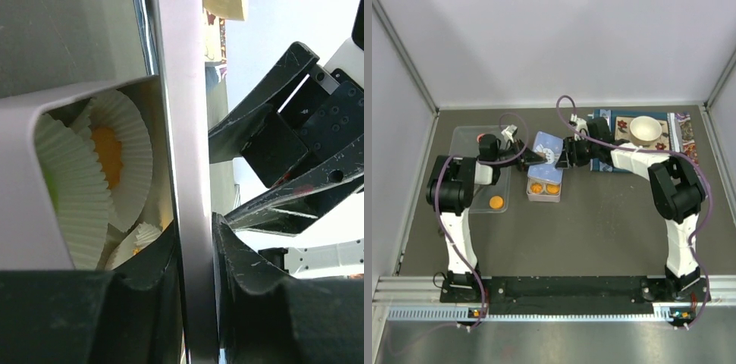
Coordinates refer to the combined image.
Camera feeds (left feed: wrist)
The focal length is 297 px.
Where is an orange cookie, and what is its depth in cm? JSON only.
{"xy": [108, 152], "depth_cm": 17.6}
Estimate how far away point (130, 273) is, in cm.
7.6
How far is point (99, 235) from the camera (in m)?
0.15
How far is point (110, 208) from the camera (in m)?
0.16
